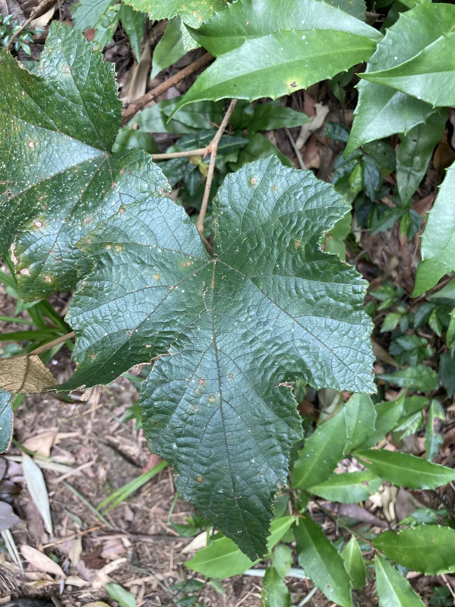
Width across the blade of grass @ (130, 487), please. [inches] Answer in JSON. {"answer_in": 0.4}
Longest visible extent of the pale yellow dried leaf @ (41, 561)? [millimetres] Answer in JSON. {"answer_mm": 44}
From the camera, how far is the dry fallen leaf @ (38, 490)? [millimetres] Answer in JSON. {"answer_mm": 416}
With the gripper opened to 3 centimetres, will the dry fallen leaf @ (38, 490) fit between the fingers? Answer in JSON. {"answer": true}
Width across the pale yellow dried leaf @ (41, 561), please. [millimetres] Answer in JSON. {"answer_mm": 14}
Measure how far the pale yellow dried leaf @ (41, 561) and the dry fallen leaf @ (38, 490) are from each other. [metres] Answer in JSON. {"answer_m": 0.057}
